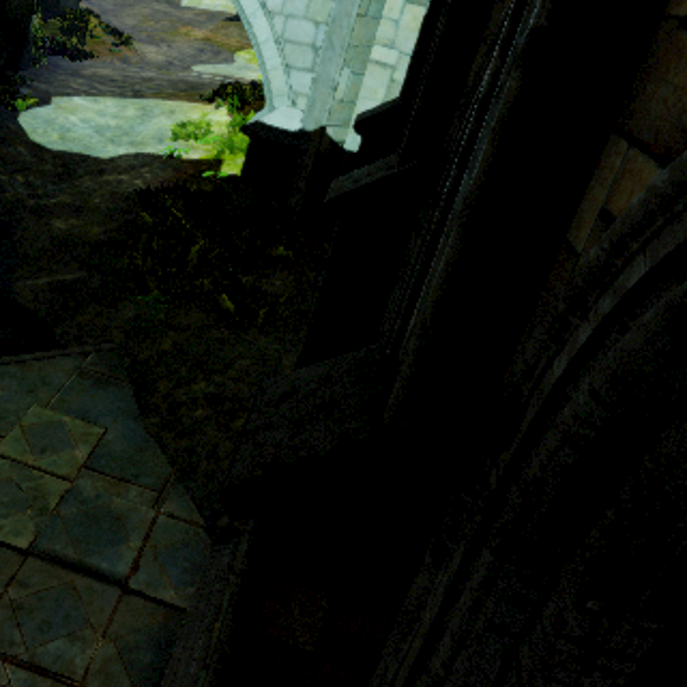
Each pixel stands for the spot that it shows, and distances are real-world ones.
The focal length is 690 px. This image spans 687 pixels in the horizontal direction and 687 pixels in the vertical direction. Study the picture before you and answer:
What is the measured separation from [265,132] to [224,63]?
55.1 ft

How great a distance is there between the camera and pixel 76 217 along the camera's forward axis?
10.9 meters

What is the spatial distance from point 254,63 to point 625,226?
27872 mm

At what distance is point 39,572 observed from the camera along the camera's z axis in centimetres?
534

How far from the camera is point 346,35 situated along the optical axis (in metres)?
10.2

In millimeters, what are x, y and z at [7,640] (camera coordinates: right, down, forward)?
(-2317, 1981, 4847)

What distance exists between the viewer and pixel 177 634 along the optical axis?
5.37 meters

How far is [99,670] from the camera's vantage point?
4.95 metres

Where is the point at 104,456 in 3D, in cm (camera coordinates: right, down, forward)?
(-228, 102, 649)

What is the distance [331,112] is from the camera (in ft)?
36.0

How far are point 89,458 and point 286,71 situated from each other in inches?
298

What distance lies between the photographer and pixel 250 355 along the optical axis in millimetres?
8052

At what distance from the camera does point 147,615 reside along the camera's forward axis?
17.7ft

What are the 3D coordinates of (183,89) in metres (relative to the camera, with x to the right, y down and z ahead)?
(-4.71, -7.50, 18.81)

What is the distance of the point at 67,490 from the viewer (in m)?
6.02

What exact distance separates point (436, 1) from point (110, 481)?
19.7 ft

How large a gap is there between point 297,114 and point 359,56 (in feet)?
4.80
